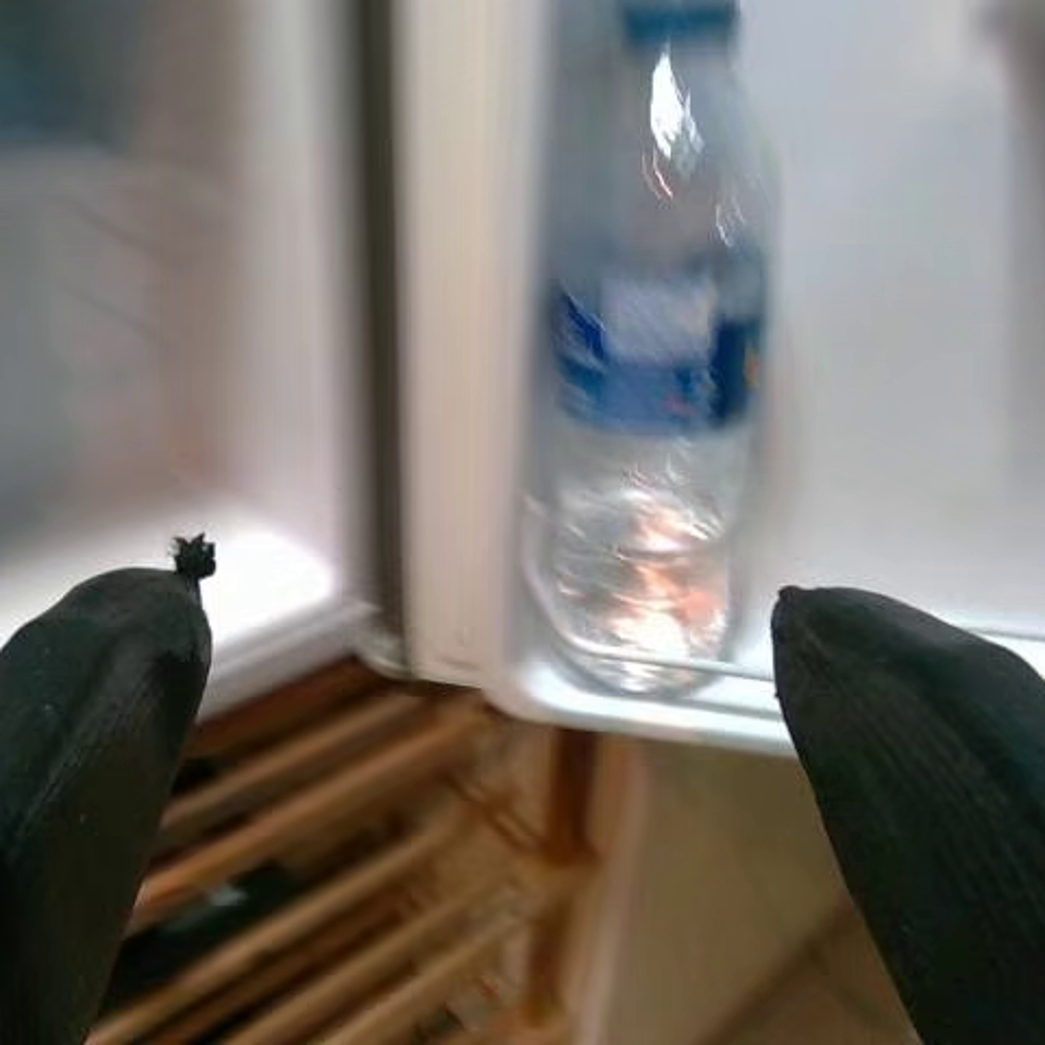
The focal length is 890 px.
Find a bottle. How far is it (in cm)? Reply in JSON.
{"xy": [660, 292], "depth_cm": 27.5}
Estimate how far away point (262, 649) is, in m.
0.438
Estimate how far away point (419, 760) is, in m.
0.425
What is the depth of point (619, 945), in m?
0.683
